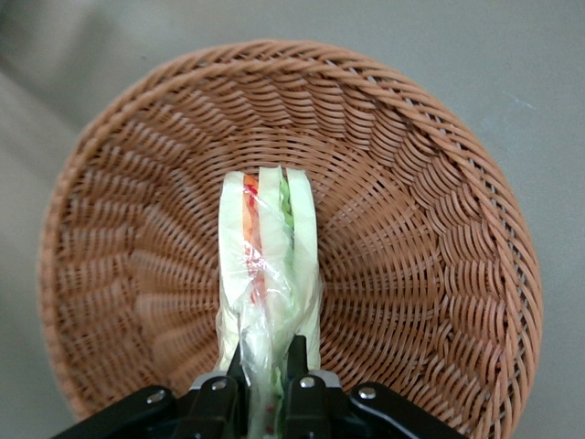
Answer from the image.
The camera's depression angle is 78°.
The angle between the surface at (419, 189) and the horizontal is 64°.
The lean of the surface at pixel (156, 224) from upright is 87°.
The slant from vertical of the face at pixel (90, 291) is 26°.
